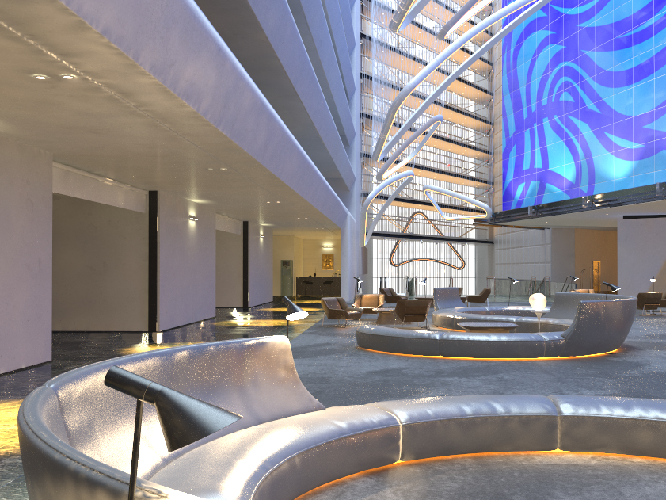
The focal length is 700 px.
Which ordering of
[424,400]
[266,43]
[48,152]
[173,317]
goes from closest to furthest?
[424,400] → [48,152] → [266,43] → [173,317]

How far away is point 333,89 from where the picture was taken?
28.2m

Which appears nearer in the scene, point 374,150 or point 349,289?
point 374,150

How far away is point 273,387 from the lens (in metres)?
5.38

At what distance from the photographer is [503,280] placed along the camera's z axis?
188 feet

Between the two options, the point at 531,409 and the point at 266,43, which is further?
the point at 266,43

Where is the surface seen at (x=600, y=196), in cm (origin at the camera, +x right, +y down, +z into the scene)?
(1134, -228, 2938)

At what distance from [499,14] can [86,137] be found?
19.5 metres

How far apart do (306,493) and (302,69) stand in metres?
14.0

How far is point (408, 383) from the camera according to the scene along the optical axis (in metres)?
9.22

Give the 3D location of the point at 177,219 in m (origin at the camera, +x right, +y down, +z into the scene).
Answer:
(-4.07, -0.81, 18.64)

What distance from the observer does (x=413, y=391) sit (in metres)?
8.62

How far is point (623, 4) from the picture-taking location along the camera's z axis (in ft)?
100

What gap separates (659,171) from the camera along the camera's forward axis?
28.1m

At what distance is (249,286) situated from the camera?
28.0 m

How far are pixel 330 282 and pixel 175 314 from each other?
827 inches

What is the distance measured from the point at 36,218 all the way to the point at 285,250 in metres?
29.3

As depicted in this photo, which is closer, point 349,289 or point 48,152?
point 48,152

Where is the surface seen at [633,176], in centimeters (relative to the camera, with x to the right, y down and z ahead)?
(1292, -316, 2972)

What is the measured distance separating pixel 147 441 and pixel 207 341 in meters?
11.1

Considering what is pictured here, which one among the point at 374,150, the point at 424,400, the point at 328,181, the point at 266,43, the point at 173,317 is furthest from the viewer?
the point at 328,181

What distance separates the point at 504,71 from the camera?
138 feet

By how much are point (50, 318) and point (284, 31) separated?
7.27 metres
